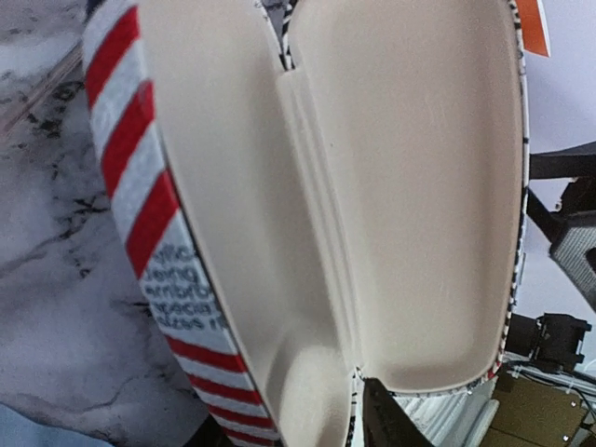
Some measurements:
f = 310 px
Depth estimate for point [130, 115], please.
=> Around 3.0cm.
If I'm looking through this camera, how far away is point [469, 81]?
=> Somewhere near 6.4cm.
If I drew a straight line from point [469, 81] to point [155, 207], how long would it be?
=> They're about 7.3cm apart.
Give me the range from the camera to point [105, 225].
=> Roughly 6.1cm from the viewpoint.
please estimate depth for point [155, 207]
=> It's 3.3cm away.
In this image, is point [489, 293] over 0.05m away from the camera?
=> Yes.
